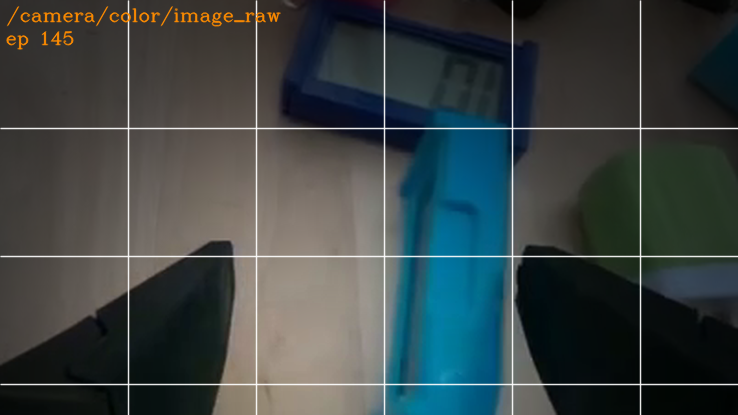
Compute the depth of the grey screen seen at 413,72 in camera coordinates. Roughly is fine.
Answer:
15 centimeters.
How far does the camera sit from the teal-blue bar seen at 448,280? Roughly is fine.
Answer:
11 centimeters.
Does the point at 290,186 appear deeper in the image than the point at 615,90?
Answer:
No.
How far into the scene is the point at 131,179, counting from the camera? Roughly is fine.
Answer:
14 centimeters.
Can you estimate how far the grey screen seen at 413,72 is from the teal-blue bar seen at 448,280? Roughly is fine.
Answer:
6 centimeters.
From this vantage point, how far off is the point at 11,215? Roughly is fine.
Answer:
13 centimeters.
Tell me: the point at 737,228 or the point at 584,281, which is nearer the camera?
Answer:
The point at 584,281.
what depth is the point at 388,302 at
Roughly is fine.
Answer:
14 centimeters.
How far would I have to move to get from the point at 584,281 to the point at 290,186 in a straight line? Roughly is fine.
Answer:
8 centimeters.
